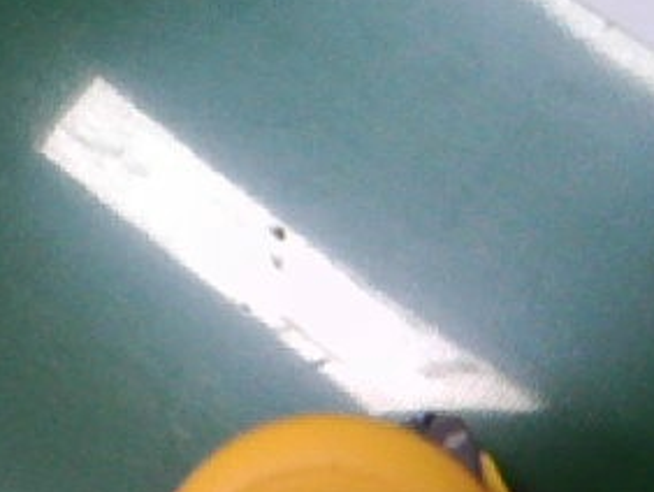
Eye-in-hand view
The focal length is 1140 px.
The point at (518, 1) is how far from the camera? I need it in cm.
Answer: Close to 18.8 centimeters.
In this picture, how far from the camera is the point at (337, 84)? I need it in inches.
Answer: About 7.5 inches from the camera.
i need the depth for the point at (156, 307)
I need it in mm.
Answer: It's roughly 188 millimeters from the lens.
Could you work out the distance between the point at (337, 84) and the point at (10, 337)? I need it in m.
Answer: ~0.069 meters
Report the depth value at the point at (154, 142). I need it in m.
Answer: Close to 0.193 meters.
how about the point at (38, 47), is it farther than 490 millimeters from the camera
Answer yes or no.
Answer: No.
